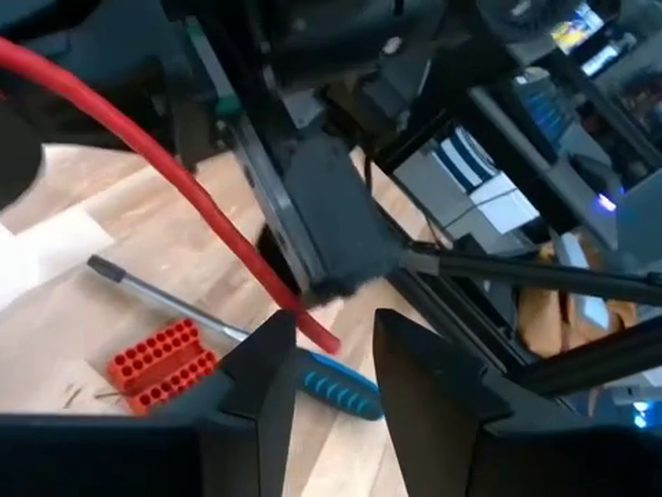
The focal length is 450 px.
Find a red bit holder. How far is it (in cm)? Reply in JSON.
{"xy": [168, 361], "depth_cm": 29.9}
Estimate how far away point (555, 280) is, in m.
0.435
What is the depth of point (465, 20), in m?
0.151
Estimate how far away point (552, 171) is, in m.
0.747
